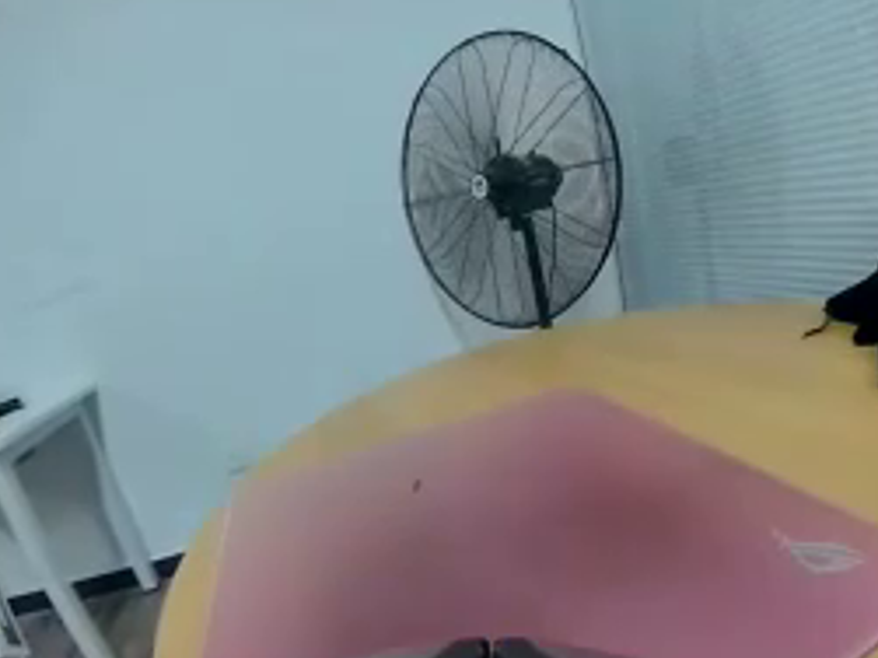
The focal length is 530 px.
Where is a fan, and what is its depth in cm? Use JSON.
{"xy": [505, 141], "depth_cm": 127.1}
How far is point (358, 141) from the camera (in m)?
1.496
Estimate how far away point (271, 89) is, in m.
1.382
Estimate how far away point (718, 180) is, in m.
1.109
